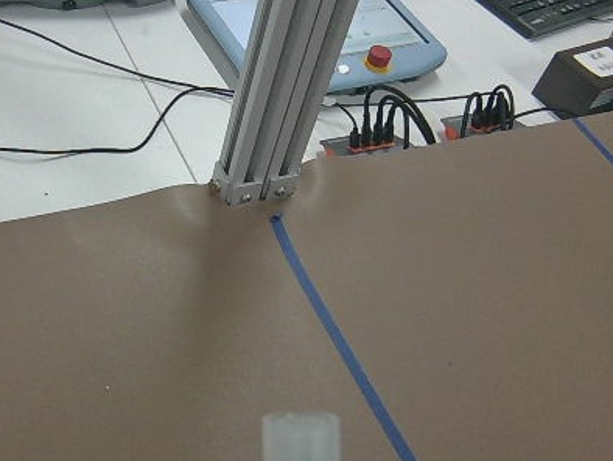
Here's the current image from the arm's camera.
Estimate depth: pixel (495,410). Use centimeters. A rough figure will do. Leave out the unit. 54
does pixel (388,33) sit closer to the lens than the aluminium post seen at (293,21) does
Write 1 for yes and 0 for no. 0
How far does pixel (108,307) lie from the point of view of this shot? Use centimeters. A rough figure will do. Leave out the unit. 50
Distance from camera: which is greater, pixel (126,315) or pixel (567,271)? pixel (567,271)
please estimate depth for pixel (367,357)
Use centimeters. A rough figure will do. Leave out the unit. 53
